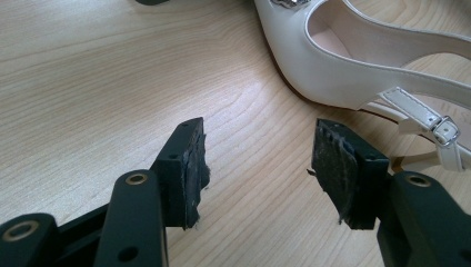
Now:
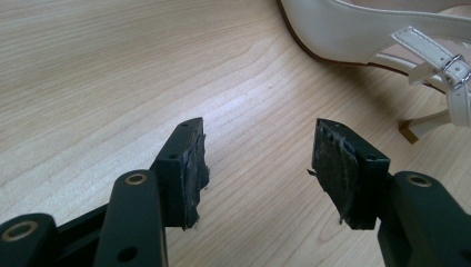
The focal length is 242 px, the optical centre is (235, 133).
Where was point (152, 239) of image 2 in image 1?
on the gripper
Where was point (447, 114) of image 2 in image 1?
[436, 157]
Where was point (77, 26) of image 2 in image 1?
[61, 89]
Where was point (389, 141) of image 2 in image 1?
hidden
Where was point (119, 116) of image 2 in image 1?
[108, 185]
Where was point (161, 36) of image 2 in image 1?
[149, 91]
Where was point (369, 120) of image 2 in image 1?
hidden
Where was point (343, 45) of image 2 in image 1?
[333, 92]
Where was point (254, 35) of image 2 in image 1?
[244, 81]
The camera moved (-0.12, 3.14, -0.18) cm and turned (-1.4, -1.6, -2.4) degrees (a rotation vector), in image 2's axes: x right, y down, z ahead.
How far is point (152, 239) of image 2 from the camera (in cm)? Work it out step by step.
Match in image 1: it moves with the camera, so can't triangulate
Estimated depth ≈ 5.0 cm
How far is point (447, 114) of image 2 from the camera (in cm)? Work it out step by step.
Match in image 1: (436, 157)
Lens distortion: small
Corrected for the turn = (436, 157) rotated by (1.4, 1.6, 2.4) degrees = (446, 160)
Shift in y = 160 − 114 = 46 px
Pixels from centre = 160 − 133 = 27 px
Depth = (focal length × move down − pixels from centre × move ahead) ÷ shift = (242 × 3.14 − 27 × (-0.18)) ÷ 46 = (759.88 − (-4.86)) ÷ 46 = 764.74 ÷ 46 = 16.6 cm
